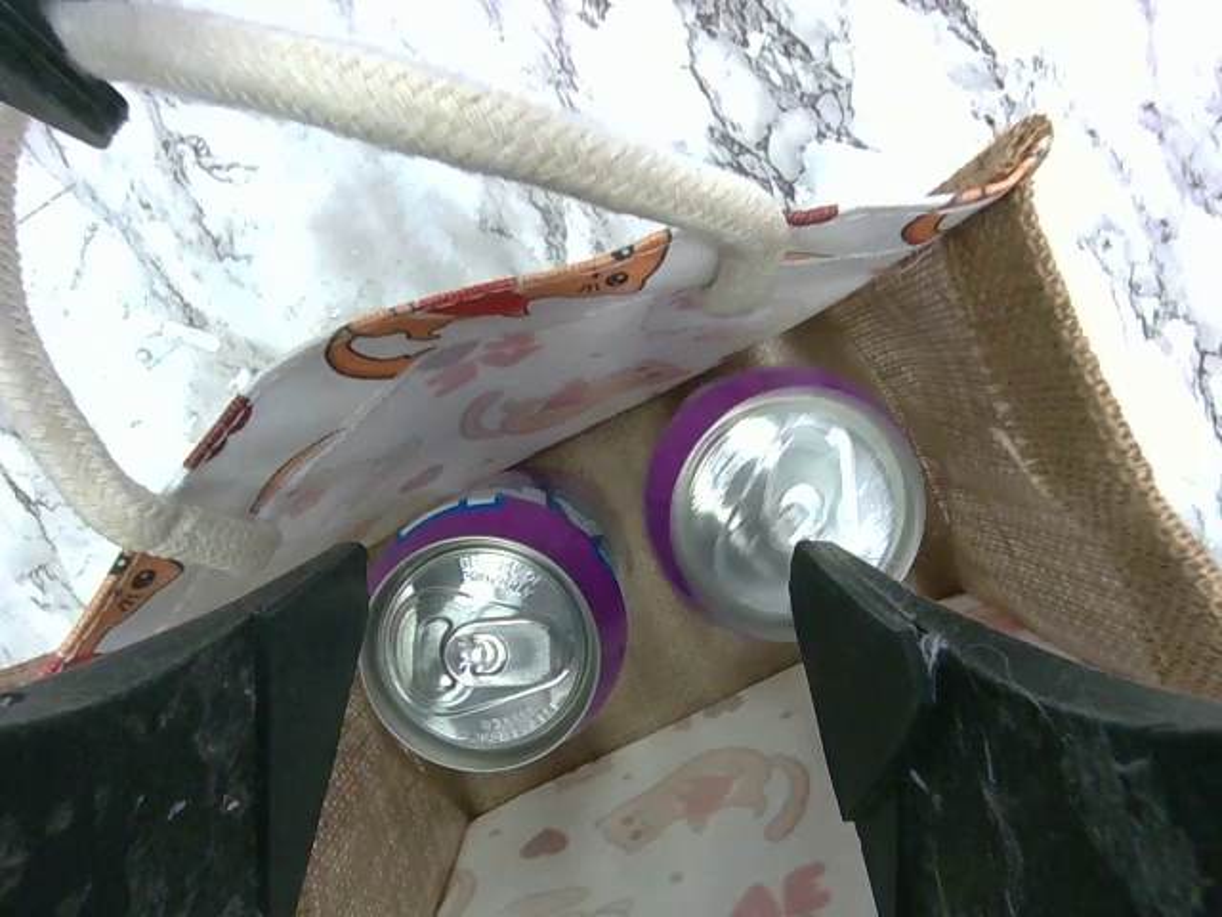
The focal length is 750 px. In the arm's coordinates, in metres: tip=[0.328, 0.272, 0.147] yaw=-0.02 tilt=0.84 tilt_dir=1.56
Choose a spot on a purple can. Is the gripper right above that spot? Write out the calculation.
Purple can: at (499, 616)
Going straight down, the gripper lands at: (585, 535)
Error right in the image ≈ -0.018 m
Error up in the image ≈ -0.015 m
Image right, in the arm's axes = (cos(yaw), sin(yaw)) = (cos(-0.02), sin(-0.02)) = (1.000, -0.020)
Image up, in the arm's axes = (-sin(yaw), cos(yaw)) = (0.020, 1.000)
Move = error right × image right + error up × image up = -0.018 × (1.000, -0.020) + (-0.015) × (0.020, 1.000) = (-0.018, -0.015) m
Target = tip + move = (0.328, 0.272) + (-0.018, -0.015) = (0.310, 0.257) m
Length of the move = √((-0.018)² + (-0.015)²) = 0.023 m
Lined up (within 0.02 m)? 0.023 ≥ 0.02, so no
